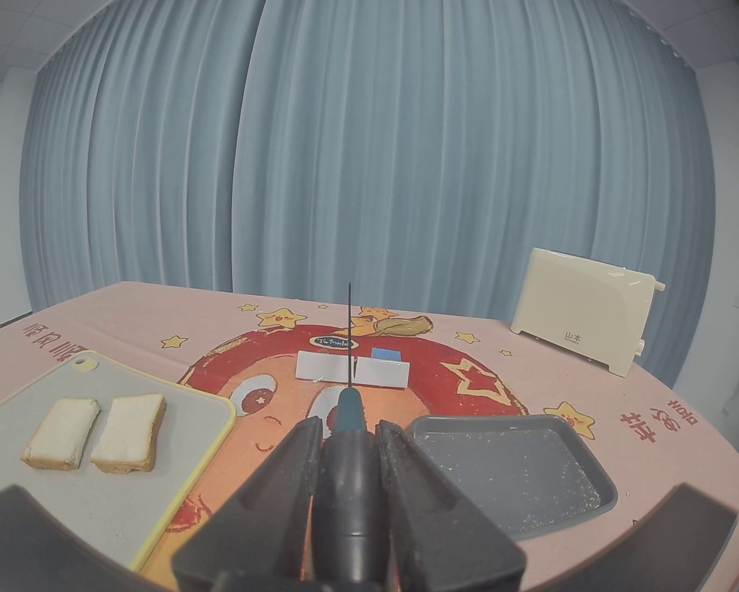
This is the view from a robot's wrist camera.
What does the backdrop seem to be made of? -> It seems to be made of pleated blue fabric.
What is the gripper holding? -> It appears to be holding a dark tool with a thin, pointed metal shaft.
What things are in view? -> Toaster, two bread slices, cutting board, grey tray, thin pointed tool, patterned tablecloth, white cards, curtain
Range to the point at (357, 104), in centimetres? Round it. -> Estimated at 78 centimeters.
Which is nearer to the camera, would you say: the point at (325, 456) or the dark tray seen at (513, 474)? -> The point at (325, 456) is closer to the camera.
